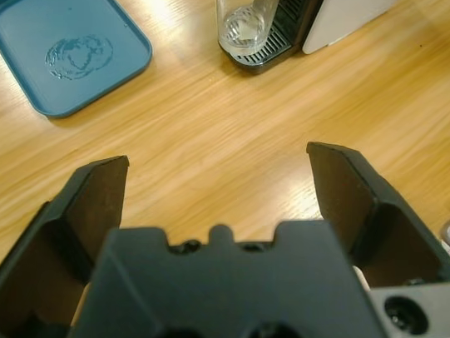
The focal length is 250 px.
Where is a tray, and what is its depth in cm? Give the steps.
Pixel: (69, 42)
Edges: (11, 69), (118, 5)
Size in the image = √((118 − 11)² + (69 − 5)²) = 125 px
True size ≈ 17.1 cm
Distance = focal length × true size ÷ size in the image = 250 × 17.1 ÷ 125 = 34.2 cm
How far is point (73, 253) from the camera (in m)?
0.080
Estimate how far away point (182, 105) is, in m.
0.323
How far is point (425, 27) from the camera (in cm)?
36.5
